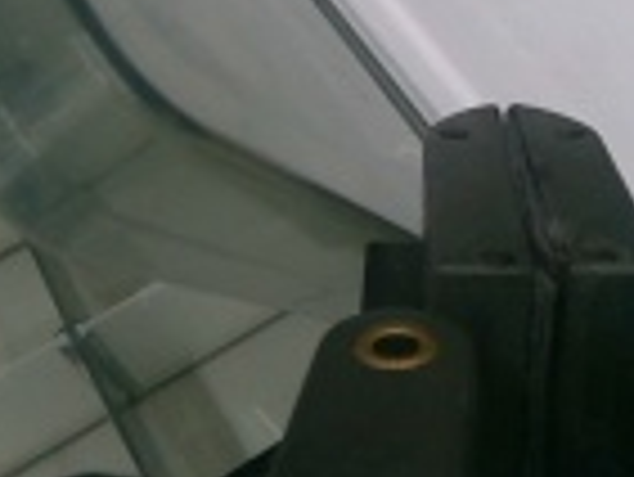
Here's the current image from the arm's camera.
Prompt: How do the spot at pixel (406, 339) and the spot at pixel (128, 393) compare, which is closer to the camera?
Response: spot at pixel (406, 339)

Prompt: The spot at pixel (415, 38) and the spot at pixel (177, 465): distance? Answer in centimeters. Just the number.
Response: 12.3

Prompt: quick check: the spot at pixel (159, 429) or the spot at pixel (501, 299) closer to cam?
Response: spot at pixel (501, 299)

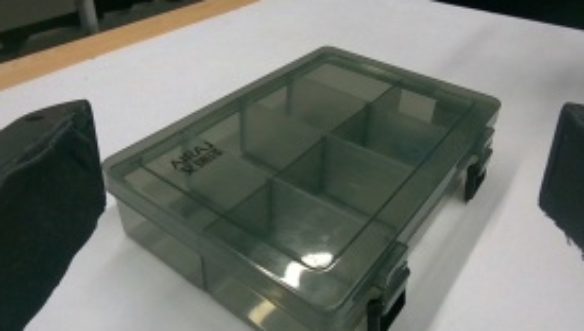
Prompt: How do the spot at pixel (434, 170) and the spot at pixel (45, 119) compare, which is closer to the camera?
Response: spot at pixel (45, 119)

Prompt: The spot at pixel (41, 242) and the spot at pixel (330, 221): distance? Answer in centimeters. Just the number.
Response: 14.7

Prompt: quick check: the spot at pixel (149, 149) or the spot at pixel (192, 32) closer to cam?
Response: spot at pixel (149, 149)

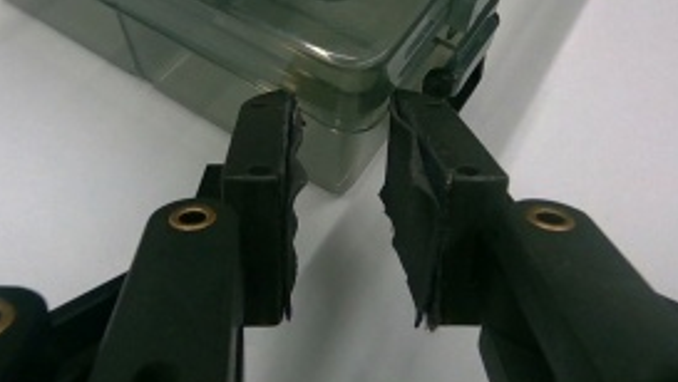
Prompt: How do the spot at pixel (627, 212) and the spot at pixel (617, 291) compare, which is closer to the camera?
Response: spot at pixel (617, 291)

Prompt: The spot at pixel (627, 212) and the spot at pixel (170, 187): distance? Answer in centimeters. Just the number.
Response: 11.0

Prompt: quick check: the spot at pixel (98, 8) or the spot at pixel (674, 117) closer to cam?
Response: spot at pixel (98, 8)

